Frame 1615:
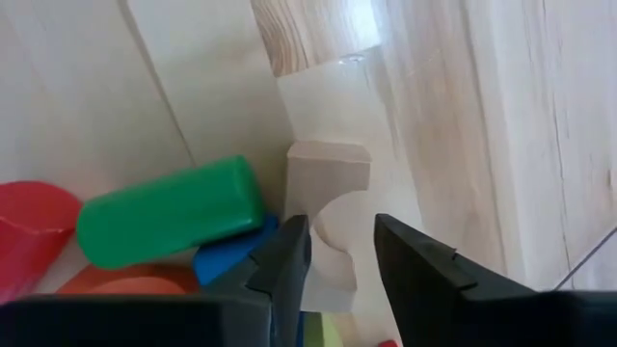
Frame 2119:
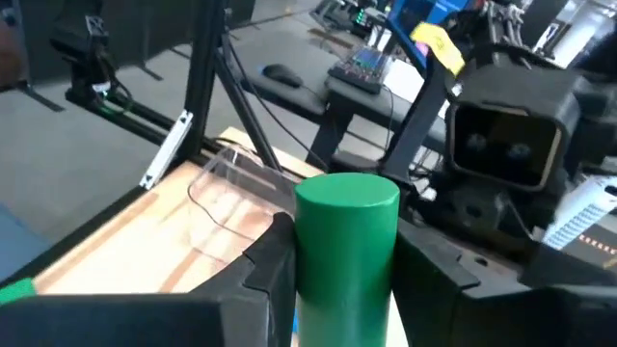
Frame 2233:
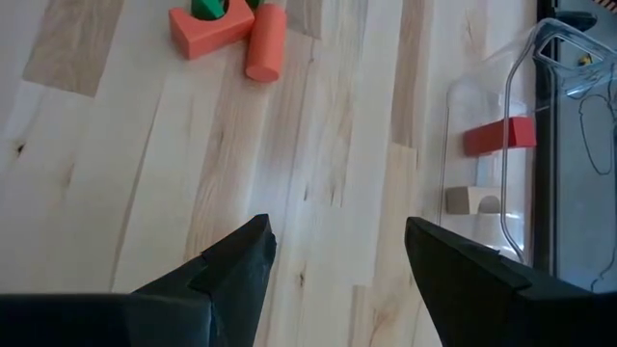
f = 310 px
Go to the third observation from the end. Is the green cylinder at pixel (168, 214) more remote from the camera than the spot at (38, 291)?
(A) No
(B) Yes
A
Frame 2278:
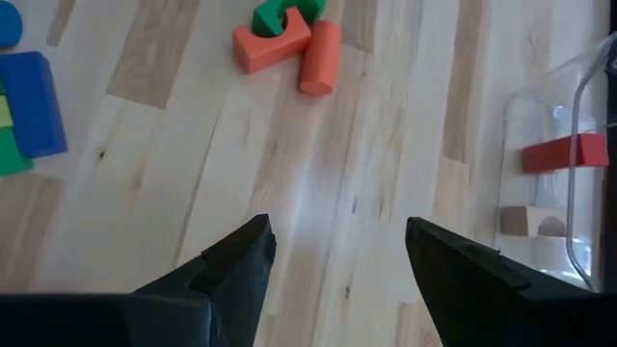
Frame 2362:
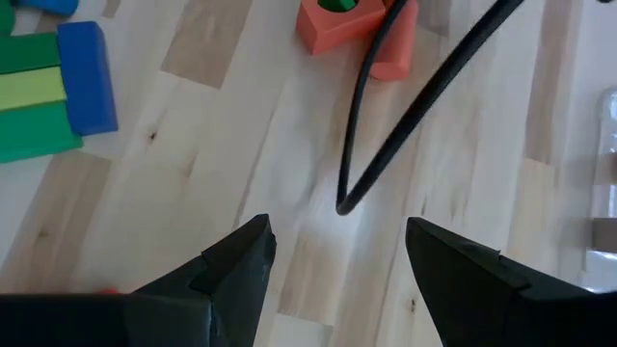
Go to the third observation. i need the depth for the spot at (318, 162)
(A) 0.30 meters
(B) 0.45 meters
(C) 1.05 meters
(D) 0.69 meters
A
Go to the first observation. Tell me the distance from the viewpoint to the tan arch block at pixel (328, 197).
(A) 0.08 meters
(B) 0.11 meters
B
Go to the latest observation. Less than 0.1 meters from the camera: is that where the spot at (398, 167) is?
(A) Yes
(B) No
B
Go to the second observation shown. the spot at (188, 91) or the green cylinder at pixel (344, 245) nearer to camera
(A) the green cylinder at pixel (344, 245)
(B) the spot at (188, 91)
A
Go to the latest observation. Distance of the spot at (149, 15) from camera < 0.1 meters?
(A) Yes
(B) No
B
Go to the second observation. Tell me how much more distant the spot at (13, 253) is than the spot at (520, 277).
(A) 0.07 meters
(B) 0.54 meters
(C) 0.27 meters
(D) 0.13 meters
C
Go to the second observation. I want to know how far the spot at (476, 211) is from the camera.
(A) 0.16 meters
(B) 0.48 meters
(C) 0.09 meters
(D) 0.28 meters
A
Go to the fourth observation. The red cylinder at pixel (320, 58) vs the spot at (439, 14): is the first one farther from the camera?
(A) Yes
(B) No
B
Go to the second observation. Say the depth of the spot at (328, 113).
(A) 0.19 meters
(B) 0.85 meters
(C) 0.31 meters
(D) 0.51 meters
B
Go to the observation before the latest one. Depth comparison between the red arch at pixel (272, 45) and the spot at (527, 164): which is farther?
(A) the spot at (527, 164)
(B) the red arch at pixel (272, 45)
A
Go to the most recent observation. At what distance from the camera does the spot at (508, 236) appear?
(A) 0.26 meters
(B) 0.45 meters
A
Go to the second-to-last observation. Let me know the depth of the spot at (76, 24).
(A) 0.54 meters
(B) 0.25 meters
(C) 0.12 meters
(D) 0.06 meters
B
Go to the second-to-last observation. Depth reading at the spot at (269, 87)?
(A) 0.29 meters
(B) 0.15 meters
A
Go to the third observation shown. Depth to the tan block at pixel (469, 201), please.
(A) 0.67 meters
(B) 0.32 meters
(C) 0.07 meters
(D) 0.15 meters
B
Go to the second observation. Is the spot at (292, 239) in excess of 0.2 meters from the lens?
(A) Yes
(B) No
B
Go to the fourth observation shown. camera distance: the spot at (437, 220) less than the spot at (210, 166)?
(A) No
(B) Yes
A
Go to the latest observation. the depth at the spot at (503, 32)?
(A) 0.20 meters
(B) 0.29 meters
B
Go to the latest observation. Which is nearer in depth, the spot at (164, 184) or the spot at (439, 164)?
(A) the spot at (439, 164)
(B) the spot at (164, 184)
B
